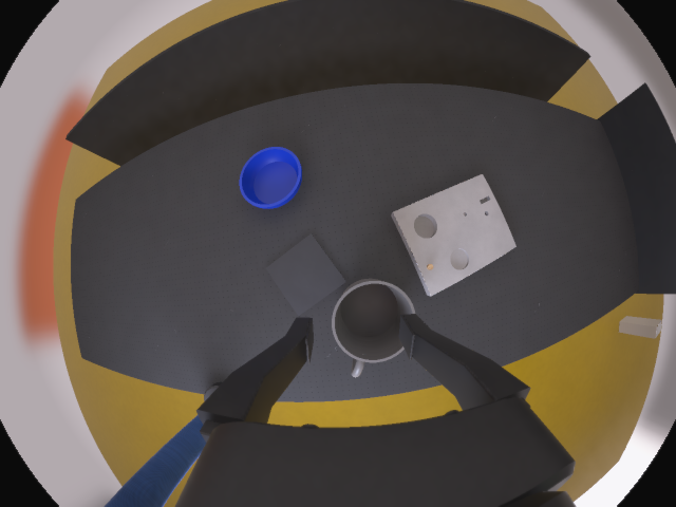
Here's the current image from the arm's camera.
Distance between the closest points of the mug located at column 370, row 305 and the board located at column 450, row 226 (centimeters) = 4.2
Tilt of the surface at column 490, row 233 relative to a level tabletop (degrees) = 0
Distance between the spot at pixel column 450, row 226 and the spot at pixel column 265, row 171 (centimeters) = 30.0
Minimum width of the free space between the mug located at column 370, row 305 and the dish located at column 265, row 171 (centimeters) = 14.9
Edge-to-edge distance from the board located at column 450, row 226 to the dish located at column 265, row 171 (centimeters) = 13.9
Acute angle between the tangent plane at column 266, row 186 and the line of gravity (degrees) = 90
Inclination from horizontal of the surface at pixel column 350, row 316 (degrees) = 0
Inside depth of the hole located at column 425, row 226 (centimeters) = 1.5
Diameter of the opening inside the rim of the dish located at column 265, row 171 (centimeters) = 9.1
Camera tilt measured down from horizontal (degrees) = 83
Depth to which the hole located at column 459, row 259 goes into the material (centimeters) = 0.5
